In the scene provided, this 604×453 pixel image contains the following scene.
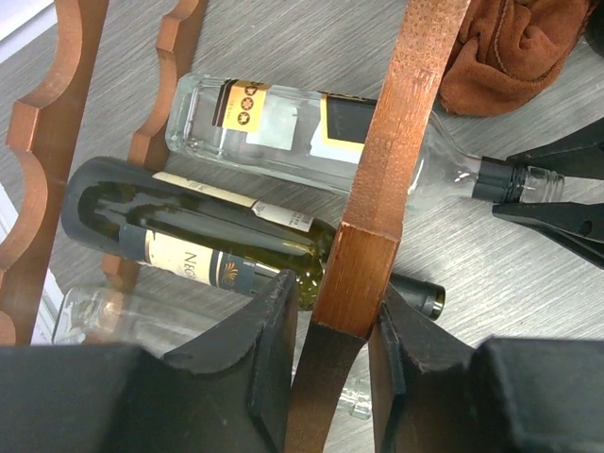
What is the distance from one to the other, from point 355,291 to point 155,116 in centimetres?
31.6

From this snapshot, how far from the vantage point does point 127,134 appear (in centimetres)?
39.5

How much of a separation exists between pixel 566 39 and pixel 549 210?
0.498 feet

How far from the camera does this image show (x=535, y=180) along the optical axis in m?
0.244

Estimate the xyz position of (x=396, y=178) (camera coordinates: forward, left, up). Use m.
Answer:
(0.109, -0.026, 0.013)

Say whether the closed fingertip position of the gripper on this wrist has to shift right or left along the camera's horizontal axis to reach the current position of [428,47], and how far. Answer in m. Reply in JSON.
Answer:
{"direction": "right", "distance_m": 0.024}

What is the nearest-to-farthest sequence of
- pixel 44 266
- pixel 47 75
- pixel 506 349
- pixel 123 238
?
pixel 506 349, pixel 47 75, pixel 44 266, pixel 123 238

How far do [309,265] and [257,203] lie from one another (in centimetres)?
6.2

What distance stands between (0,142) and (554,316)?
1.791ft

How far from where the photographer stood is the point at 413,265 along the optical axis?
34.8 centimetres

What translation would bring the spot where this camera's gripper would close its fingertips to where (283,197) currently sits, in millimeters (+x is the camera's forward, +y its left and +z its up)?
(219, 26, 44)

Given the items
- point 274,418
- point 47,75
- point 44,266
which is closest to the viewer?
point 274,418

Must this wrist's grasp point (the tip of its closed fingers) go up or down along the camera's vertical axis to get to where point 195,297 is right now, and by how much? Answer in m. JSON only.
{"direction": "down", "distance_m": 0.048}

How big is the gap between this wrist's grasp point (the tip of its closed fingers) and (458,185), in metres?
0.150

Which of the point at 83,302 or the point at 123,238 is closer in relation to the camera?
the point at 123,238

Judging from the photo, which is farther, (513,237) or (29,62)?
(29,62)

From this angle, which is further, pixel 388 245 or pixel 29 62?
pixel 29 62

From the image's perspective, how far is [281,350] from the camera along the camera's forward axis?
0.101m

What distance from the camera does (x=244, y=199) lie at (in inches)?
12.53

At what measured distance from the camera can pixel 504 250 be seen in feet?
1.086

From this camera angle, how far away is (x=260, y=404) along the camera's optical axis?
0.250 feet

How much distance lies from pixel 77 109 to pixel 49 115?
0.022m

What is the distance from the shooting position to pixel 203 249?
0.979ft

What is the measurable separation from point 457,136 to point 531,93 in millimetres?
63

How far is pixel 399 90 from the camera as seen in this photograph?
114 millimetres

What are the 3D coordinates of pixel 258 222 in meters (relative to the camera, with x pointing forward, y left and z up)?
(0.304, 0.032, 0.003)

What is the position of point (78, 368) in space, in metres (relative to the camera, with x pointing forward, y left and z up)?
(0.034, 0.018, -0.012)
